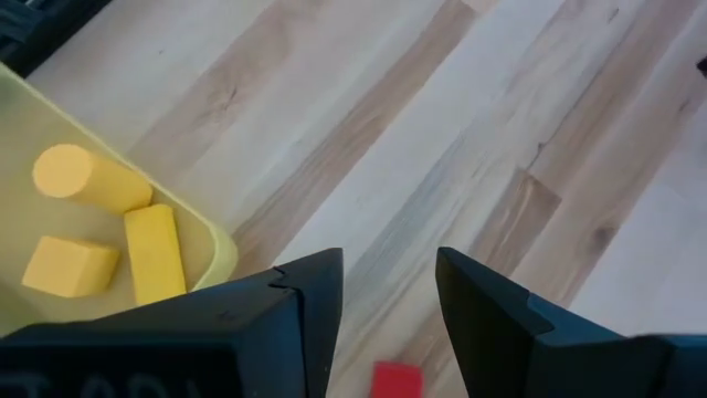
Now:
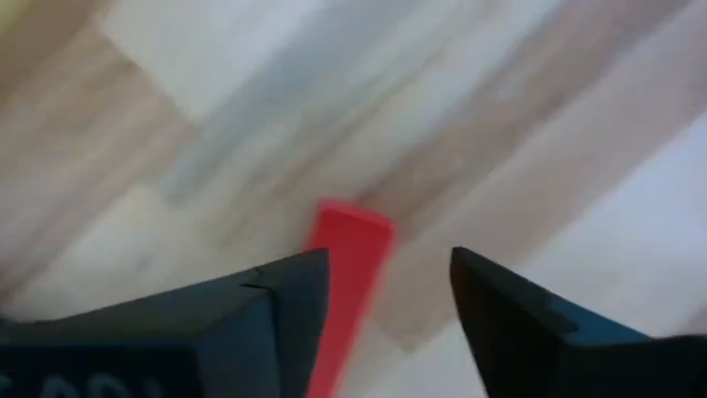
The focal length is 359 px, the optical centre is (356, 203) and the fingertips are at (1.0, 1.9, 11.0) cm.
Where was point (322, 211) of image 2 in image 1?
[376, 369]
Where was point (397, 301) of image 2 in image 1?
out of view
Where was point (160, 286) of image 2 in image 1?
out of view
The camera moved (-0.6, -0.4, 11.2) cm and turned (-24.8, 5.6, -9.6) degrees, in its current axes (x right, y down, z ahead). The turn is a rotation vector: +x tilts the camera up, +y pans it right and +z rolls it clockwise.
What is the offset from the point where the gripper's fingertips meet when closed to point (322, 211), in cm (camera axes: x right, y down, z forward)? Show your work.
In image 1: (376, 369)
Lens distortion: small, but the point shifts too little to triangulate reliably
Estimated depth: about 14.0 cm
Right of the camera = (x - centre x) * depth / focal length = (322 - 356) * 14.0 / 359 = -1.3 cm
Down from the camera = (y - centre y) * depth / focal length = (211 - 203) * 14.0 / 359 = 0.3 cm
Offset = (right, down, depth) - fingertips = (-1.3, 0.3, 14.0) - (1.0, 1.9, 11.0) = (-2.3, -1.6, 3.0) cm
Between the fingers? no
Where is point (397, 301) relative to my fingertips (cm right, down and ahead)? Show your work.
In image 1: out of view, so can't triangulate
Estimated depth: about 15.5 cm
Right of the camera = (x - centre x) * depth / focal length = (397 - 356) * 15.5 / 359 = 1.8 cm
Down from the camera = (y - centre y) * depth / focal length = (301 - 203) * 15.5 / 359 = 4.2 cm
Offset = (right, down, depth) - fingertips = (1.8, 4.2, 15.5) - (1.0, 1.9, 11.0) = (0.8, 2.3, 4.5) cm
Between the fingers? no
